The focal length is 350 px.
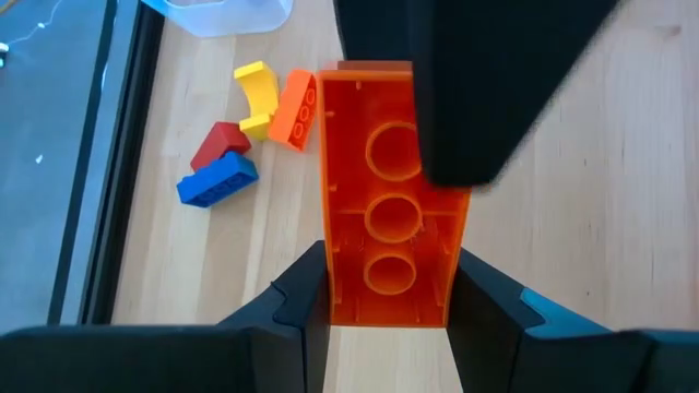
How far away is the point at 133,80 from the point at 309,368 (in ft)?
1.419

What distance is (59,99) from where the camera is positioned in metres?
1.671

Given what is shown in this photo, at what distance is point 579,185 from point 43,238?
1.992 metres

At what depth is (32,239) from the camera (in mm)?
1545

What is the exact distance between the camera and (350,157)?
78mm

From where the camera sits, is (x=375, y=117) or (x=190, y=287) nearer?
(x=375, y=117)

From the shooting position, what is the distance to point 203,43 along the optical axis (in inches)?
15.44

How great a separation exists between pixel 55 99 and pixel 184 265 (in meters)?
1.920

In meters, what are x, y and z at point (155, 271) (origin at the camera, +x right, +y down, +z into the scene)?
(-0.198, 0.072, 0.351)

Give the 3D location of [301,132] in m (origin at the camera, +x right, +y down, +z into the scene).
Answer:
(-0.046, -0.061, 0.321)

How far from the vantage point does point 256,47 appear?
371 mm

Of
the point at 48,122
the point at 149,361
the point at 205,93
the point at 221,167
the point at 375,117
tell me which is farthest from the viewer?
the point at 48,122

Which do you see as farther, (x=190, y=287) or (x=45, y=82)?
(x=45, y=82)

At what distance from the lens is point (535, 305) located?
67 mm

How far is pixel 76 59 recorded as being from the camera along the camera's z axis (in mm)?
1693

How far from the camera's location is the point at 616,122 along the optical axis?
0.265 meters

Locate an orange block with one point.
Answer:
(384, 207)

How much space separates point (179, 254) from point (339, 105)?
13.06 inches
